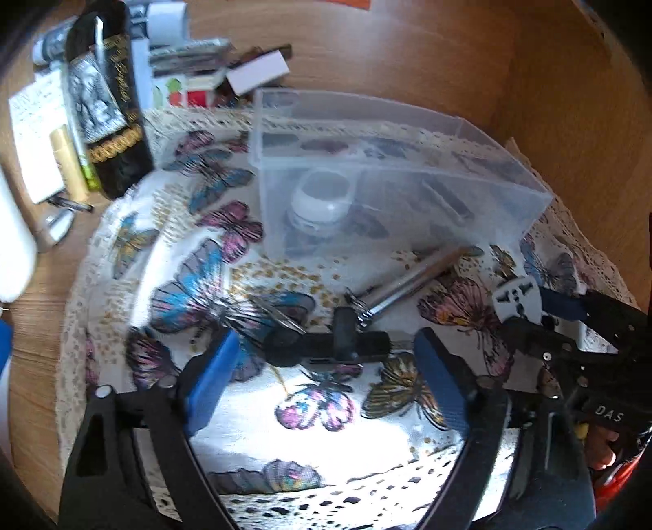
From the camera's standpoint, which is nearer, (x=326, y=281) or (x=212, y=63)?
(x=326, y=281)

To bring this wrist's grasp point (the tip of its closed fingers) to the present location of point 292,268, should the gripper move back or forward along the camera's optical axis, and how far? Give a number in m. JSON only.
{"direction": "forward", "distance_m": 0.022}

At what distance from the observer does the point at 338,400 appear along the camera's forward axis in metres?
0.11

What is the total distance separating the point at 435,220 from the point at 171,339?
0.18 metres

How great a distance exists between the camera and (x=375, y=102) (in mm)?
221

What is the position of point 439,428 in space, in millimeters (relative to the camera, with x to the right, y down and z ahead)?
(60, 87, 101)

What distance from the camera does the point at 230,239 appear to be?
0.16 m

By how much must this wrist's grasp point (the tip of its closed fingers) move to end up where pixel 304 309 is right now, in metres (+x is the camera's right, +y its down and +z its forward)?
(-0.012, -0.009, 0.008)

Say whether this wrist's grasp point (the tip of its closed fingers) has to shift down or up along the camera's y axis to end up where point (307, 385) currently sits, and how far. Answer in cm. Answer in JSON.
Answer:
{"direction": "down", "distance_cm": 2.5}

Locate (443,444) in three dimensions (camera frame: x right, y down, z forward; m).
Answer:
(0.061, 0.094, 0.095)

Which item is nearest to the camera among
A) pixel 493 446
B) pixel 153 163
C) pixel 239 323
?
pixel 493 446

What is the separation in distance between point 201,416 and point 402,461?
0.307 ft

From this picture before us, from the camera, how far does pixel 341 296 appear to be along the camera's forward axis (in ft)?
0.48

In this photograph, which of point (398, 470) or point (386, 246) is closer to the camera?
point (398, 470)

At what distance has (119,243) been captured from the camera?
0.473ft

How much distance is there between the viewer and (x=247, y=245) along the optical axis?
0.522 ft

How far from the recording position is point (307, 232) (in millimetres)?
145

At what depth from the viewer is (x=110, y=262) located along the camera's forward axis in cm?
13.2

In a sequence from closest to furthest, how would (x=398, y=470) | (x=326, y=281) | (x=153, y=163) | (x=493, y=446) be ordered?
1. (x=493, y=446)
2. (x=398, y=470)
3. (x=326, y=281)
4. (x=153, y=163)

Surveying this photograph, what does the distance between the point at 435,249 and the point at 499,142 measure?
1.318ft

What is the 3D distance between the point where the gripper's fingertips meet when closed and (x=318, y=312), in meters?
0.01

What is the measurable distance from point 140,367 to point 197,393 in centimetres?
5.6

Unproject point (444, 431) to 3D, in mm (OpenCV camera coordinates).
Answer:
(63, 89, 100)

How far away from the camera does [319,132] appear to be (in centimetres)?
28.3

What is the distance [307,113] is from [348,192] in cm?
18.4

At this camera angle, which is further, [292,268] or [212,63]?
[212,63]

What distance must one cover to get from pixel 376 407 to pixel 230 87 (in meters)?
0.34
